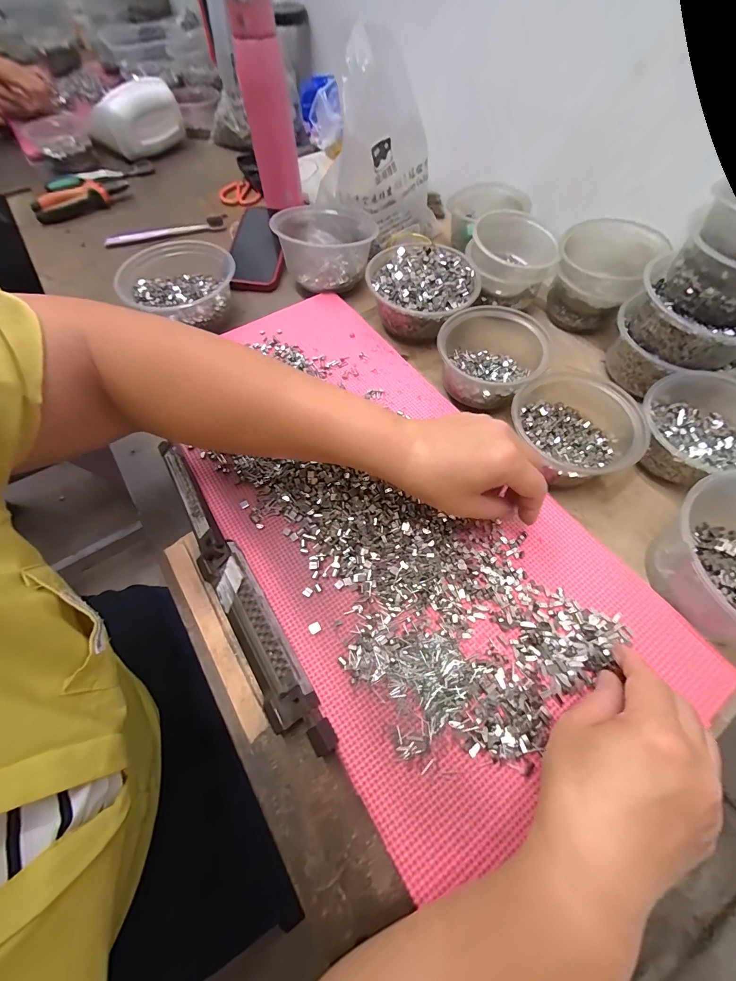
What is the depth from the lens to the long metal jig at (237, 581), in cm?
28.6
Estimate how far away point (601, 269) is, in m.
0.383
